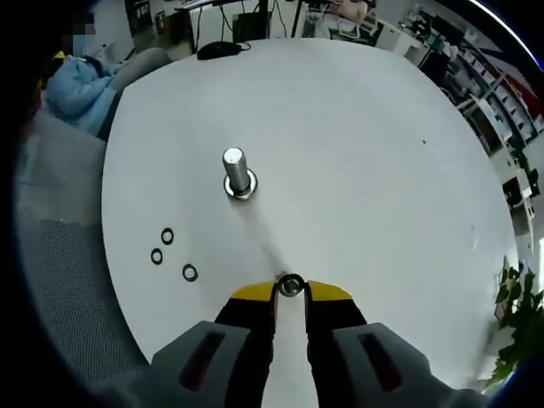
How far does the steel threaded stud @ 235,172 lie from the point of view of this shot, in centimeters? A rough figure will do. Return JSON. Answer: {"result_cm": 15}
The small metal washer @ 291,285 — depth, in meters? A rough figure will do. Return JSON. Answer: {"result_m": 0.12}
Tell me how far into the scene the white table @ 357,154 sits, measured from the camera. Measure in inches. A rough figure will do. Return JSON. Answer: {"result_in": 9}
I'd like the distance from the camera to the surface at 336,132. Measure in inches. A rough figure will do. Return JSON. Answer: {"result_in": 10}
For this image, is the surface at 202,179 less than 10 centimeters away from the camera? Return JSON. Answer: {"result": false}
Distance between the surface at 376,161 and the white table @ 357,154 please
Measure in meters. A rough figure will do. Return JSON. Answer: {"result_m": 0.03}
